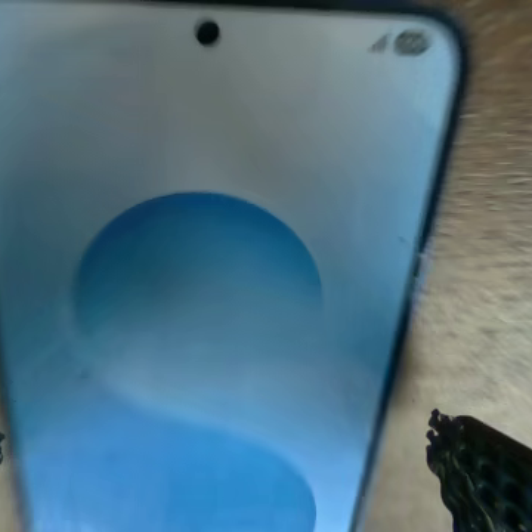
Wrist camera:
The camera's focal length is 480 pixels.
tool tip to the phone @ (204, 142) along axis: 1.2 centimetres
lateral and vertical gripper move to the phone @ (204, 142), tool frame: left 0.2 centimetres, then up 5.5 centimetres
